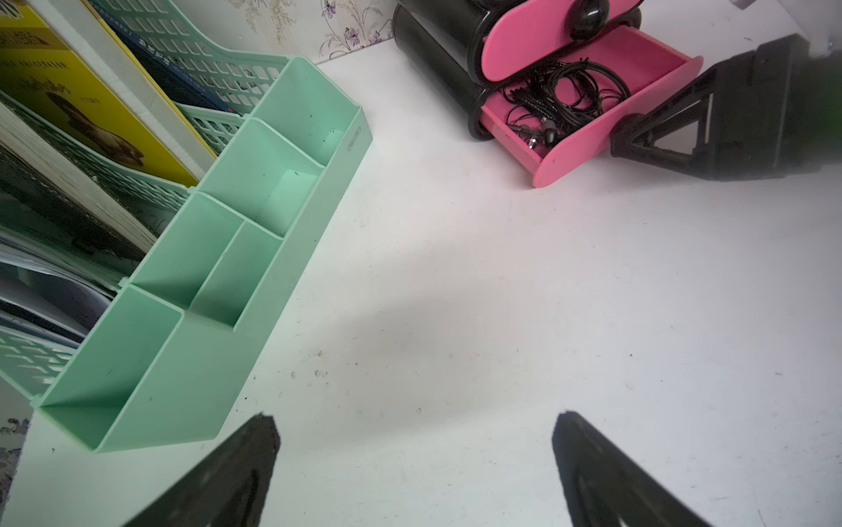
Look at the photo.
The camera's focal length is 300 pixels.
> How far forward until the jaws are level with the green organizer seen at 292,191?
9.6 inches.
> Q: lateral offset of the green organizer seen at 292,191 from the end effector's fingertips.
Left 5.1 inches.
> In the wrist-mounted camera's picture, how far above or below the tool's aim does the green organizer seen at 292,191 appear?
Up 0.3 inches.
